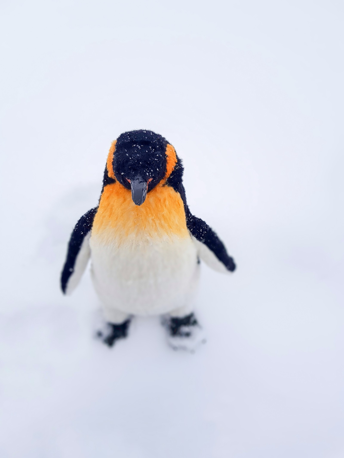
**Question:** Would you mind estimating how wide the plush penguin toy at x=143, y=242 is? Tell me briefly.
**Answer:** Maybe 183 mm.

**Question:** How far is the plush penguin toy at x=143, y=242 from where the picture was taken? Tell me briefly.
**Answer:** Roughly 387 mm from the viewpoint.

